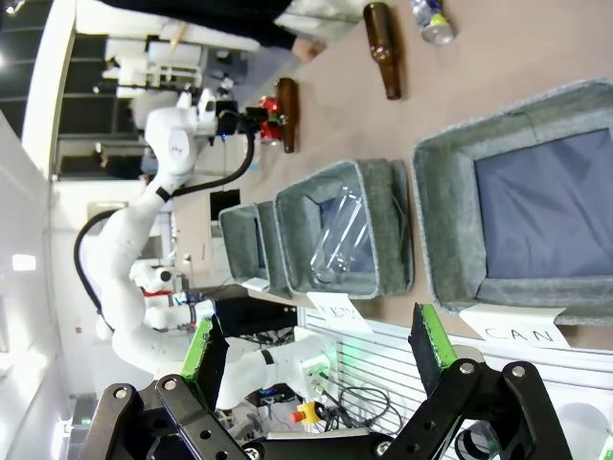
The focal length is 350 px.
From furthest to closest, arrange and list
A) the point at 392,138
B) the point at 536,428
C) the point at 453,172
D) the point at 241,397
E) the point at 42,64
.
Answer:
the point at 42,64 > the point at 241,397 > the point at 392,138 > the point at 453,172 > the point at 536,428

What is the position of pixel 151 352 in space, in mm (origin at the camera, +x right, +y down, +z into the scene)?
(-366, 275, 749)

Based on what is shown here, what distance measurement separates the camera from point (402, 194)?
0.553m

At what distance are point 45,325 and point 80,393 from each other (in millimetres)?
1311

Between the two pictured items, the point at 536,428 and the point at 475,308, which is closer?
the point at 536,428

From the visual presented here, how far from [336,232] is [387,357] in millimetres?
339

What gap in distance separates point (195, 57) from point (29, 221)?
3026 millimetres

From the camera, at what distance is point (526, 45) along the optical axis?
0.345 m

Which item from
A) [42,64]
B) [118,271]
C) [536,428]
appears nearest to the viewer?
[536,428]

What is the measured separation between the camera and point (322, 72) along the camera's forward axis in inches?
29.30

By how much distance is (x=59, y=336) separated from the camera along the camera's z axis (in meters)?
4.150

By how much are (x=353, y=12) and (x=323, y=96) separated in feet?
0.810

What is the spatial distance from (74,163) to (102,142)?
0.651m

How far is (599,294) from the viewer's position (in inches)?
11.27

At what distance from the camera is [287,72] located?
2.553 m

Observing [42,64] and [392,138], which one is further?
[42,64]

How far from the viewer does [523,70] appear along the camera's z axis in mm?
358

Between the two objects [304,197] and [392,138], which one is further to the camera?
[304,197]

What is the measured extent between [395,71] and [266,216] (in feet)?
1.461

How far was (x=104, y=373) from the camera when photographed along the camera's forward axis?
4407 millimetres

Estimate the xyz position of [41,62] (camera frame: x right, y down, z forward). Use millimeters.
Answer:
(-3847, -2534, 3579)

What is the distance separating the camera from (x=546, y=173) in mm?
349

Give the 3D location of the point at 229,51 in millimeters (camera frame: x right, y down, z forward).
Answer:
(-821, -1997, 3355)
